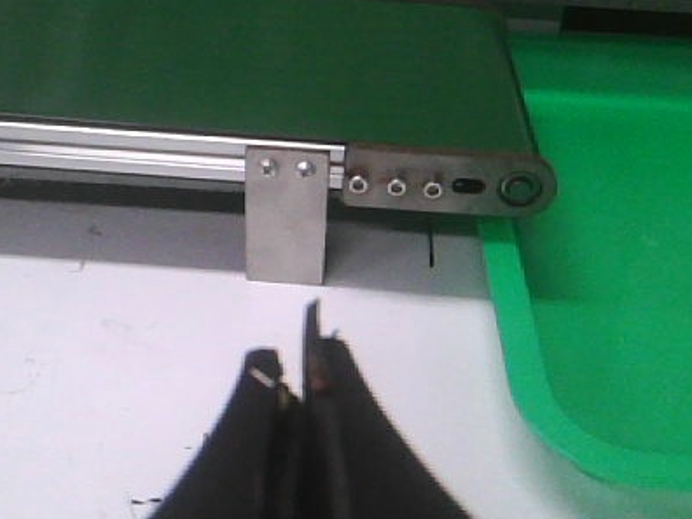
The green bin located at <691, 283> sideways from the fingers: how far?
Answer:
The lateral move that lines the hand up with the green bin located at <691, 283> is 17.2cm to the right.
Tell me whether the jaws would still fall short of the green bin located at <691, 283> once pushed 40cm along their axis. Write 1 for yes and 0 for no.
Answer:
0
